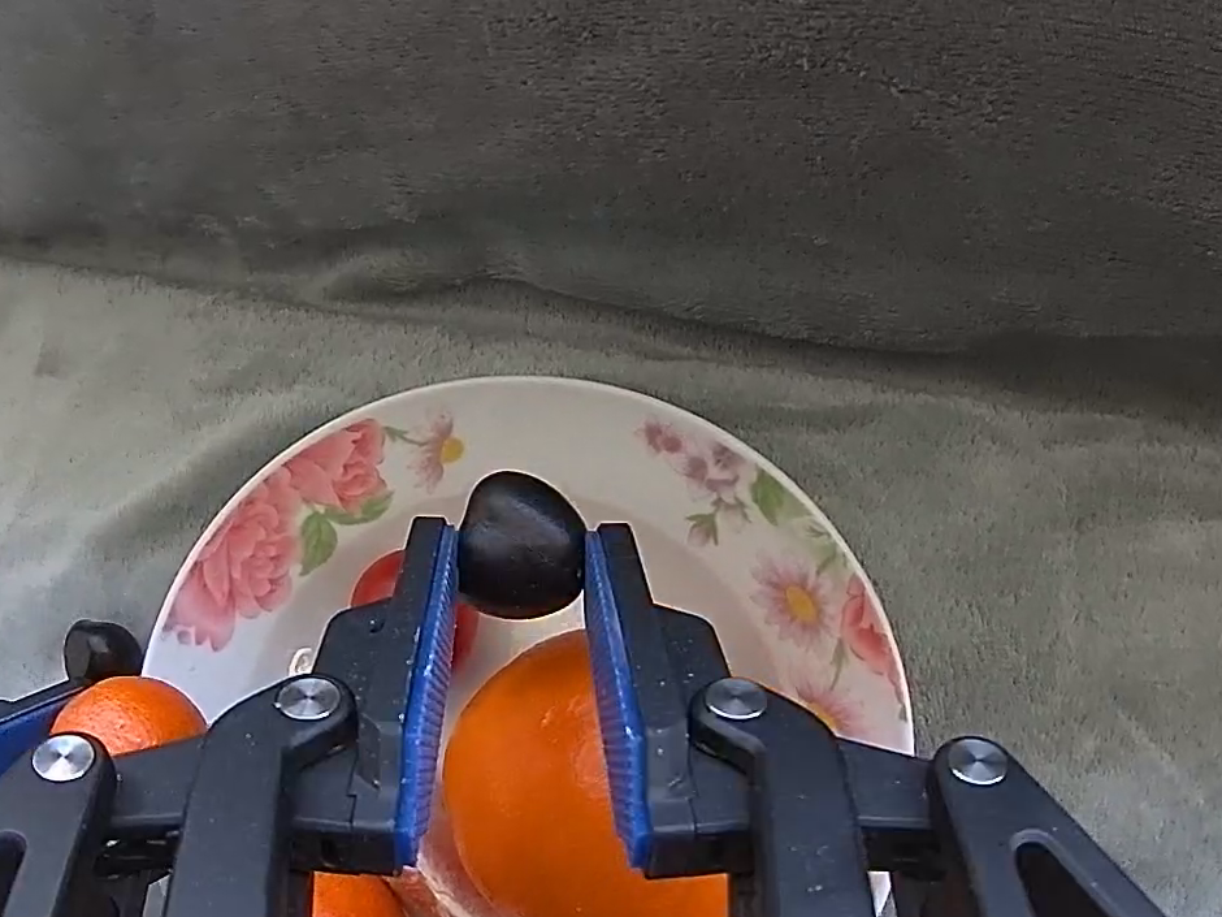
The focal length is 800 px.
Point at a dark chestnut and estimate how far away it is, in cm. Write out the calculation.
Position in the image: (521, 544)
Edge pixels: (518, 619), (525, 473)
Span in pixels = sqrt((525 - 518)^2 + (619 - 473)^2) = 146 px
Real span: about 2.3 cm
Depth = focal length * real span / span in pixels = 800 * 2.3 / 146 = 12.6 cm
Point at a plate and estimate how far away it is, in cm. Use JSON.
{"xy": [781, 524], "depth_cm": 16.0}
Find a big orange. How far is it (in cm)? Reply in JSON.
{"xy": [560, 823], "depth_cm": 11.6}
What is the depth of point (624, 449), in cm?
17.9
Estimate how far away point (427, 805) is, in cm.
7.2
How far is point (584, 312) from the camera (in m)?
0.234
